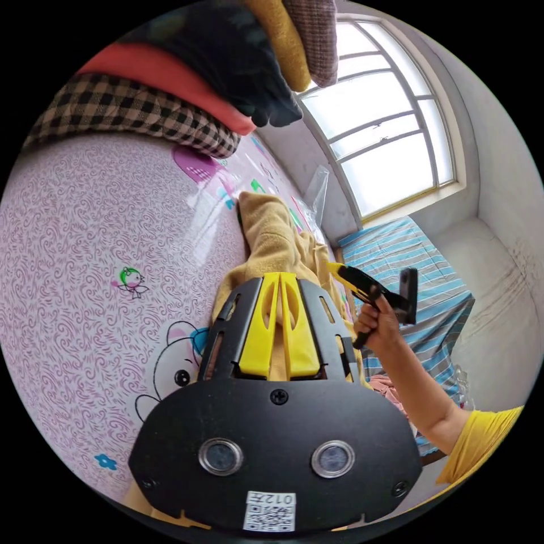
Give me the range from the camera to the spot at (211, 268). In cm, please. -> 17.5
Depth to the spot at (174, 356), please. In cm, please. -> 10.1
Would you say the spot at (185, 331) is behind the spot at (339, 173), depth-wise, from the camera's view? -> No.
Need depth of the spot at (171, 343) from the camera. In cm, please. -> 10.3
